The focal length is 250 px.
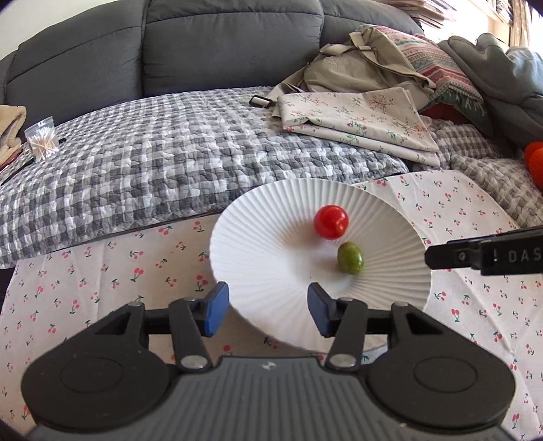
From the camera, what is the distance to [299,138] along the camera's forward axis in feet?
1.22

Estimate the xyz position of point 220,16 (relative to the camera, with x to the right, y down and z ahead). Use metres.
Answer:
(-0.147, -0.653, 0.568)

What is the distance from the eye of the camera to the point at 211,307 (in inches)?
4.11

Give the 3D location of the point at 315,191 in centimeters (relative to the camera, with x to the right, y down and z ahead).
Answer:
(5.7, -4.4, 30.1)

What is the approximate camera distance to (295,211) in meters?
0.29

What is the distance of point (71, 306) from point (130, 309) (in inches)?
8.38

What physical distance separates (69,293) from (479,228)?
1.863 ft

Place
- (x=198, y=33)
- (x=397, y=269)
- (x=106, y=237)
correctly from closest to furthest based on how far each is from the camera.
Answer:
(x=397, y=269) < (x=106, y=237) < (x=198, y=33)

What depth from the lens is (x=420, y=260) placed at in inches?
8.58

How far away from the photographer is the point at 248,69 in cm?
63.9

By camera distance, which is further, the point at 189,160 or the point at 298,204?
the point at 189,160

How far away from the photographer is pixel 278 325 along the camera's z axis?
0.572ft

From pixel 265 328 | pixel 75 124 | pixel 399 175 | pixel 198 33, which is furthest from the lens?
pixel 198 33

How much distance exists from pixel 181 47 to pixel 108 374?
81.5 cm

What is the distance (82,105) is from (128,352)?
0.84m

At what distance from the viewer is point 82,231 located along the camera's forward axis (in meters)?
0.27

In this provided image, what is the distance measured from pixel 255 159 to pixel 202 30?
1.921 ft

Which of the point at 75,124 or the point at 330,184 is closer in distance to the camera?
the point at 330,184

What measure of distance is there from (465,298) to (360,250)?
0.15 metres

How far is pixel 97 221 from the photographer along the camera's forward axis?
0.898ft

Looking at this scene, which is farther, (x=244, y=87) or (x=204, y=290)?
(x=244, y=87)

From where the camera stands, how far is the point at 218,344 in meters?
0.20

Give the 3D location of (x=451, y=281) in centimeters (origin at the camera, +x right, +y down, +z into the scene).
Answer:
(21.8, 6.4, 23.7)
